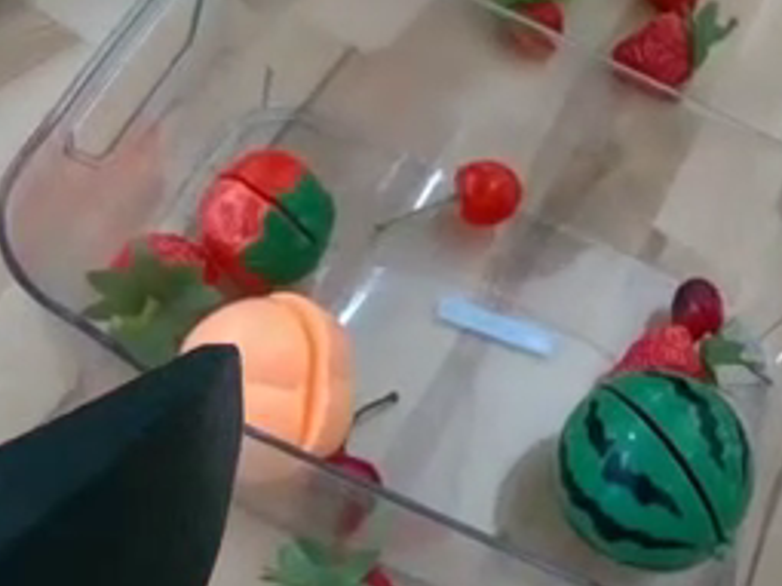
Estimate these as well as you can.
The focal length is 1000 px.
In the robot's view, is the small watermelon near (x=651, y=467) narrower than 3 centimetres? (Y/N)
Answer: N
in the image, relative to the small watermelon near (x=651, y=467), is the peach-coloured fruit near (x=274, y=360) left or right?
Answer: Left
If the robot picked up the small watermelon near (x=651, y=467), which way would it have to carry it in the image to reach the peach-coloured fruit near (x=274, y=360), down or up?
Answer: Up
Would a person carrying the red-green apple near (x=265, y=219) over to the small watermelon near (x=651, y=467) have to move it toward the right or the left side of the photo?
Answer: Right
